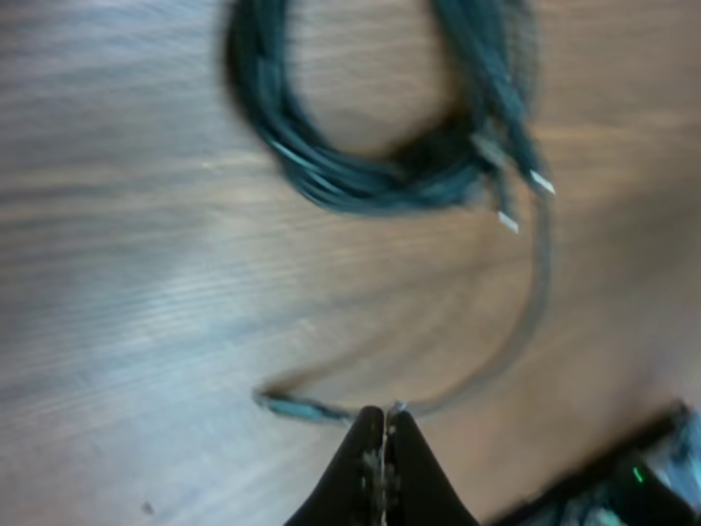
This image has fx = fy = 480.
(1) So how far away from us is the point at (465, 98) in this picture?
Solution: roughly 0.209 meters
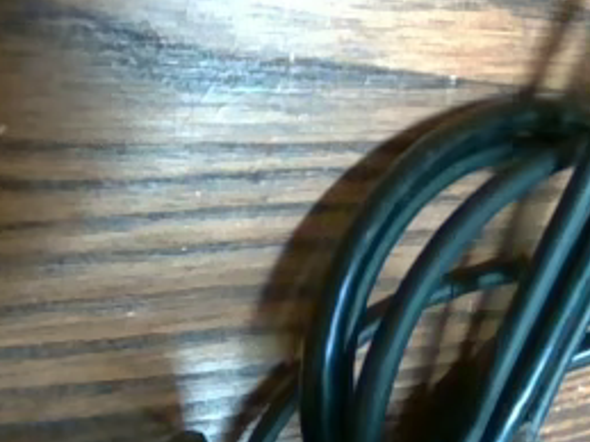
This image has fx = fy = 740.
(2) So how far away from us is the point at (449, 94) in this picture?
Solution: roughly 0.103 meters
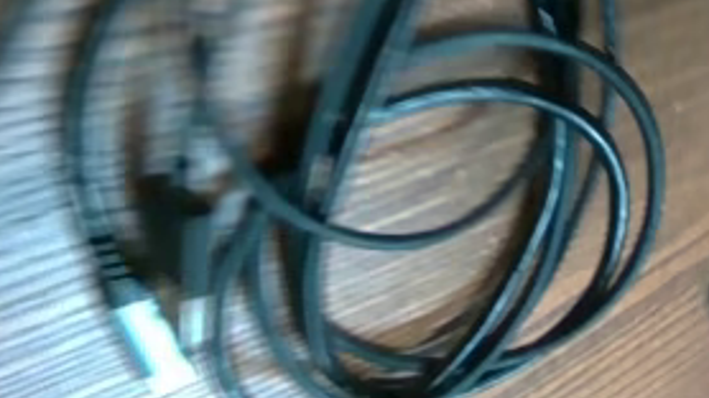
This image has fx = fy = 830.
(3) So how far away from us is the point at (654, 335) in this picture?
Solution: roughly 0.274 meters
